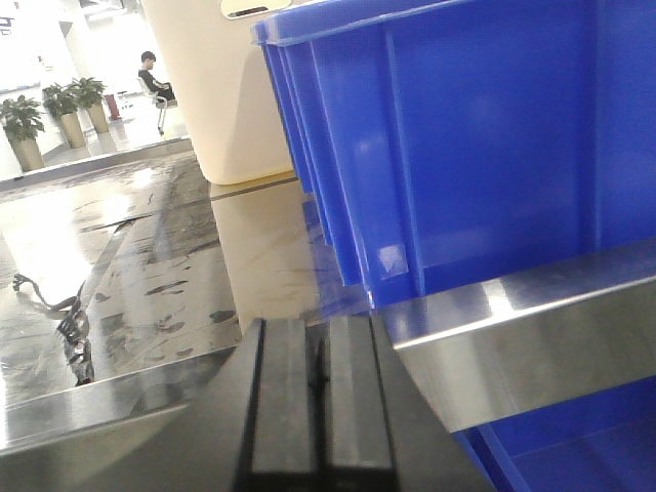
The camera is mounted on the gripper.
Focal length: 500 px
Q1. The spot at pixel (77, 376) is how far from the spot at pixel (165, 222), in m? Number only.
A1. 0.261

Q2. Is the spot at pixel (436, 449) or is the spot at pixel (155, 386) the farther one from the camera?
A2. spot at pixel (155, 386)

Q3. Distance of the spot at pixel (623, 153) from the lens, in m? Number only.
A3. 0.266

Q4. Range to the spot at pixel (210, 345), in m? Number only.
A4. 0.300

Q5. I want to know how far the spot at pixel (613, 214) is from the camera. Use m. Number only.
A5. 0.278

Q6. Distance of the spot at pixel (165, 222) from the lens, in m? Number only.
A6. 0.542

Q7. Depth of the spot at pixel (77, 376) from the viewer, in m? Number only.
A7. 0.299

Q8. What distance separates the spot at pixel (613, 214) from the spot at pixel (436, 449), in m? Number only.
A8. 0.253

